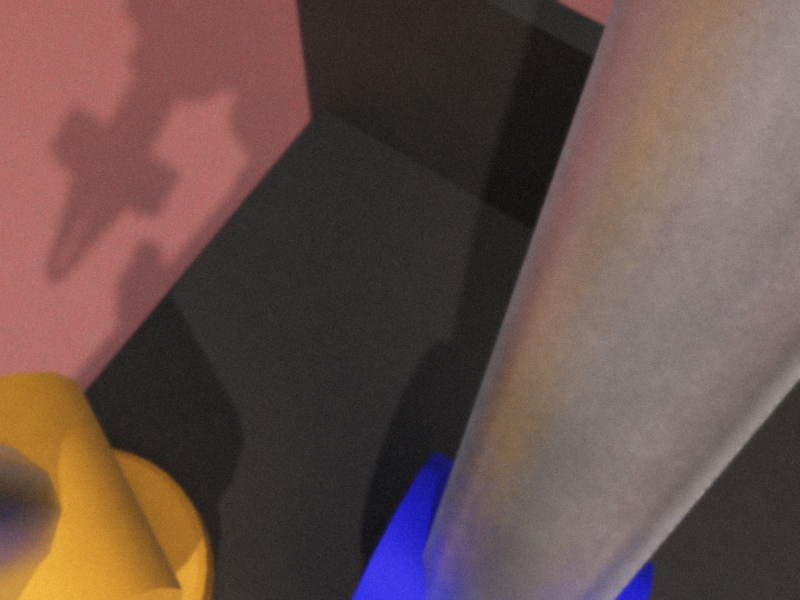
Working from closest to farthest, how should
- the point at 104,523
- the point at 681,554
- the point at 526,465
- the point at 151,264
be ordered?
the point at 526,465
the point at 104,523
the point at 681,554
the point at 151,264

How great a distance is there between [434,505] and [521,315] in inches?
8.15

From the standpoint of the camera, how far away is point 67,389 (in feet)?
1.632

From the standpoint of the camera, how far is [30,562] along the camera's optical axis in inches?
16.67

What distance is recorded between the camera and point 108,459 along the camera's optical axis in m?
0.492

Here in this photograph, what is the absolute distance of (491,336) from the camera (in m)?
0.663

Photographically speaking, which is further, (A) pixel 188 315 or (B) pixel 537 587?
(A) pixel 188 315

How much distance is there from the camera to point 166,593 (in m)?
0.468

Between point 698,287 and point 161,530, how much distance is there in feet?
1.398

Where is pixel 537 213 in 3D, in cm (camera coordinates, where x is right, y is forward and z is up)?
(8.9, 67.3, 5.6)

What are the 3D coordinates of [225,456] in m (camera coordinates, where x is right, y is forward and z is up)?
(-0.105, 0.630, -0.094)

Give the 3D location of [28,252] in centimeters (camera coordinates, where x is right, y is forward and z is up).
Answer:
(-61.4, 172.6, 7.9)

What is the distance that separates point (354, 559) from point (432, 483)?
0.479 ft

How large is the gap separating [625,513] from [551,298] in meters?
0.086

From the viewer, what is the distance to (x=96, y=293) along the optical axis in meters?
1.697

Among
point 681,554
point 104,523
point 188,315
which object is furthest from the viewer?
point 188,315

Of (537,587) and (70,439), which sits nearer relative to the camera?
(537,587)

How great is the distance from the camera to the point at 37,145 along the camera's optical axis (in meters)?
1.809

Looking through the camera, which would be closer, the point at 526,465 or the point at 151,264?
the point at 526,465

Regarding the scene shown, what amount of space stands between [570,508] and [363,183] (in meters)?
0.423

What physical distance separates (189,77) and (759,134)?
69.98 inches

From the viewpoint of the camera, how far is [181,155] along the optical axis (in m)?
1.803

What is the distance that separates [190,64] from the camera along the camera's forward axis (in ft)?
6.168
